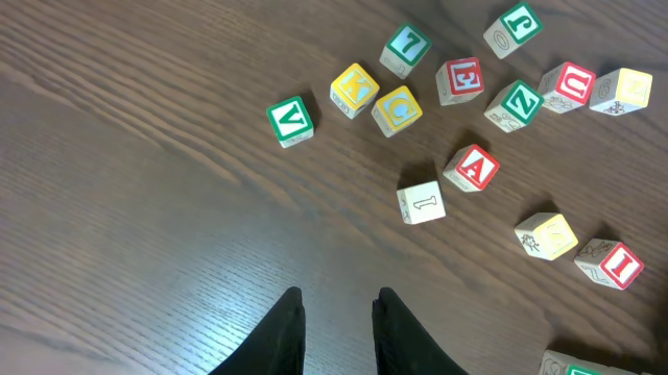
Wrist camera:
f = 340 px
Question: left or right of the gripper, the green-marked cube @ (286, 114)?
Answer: Left.

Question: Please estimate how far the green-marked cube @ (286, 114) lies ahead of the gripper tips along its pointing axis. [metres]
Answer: About 0.203 metres.

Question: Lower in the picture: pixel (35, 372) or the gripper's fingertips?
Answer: Pixel (35, 372).

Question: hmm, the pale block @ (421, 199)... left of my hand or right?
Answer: Right.

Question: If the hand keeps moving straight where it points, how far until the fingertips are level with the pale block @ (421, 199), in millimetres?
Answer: About 174 millimetres.

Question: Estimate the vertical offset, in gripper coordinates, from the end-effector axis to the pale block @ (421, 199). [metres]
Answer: 0.058 metres down.

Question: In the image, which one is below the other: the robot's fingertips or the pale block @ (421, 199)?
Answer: The robot's fingertips.

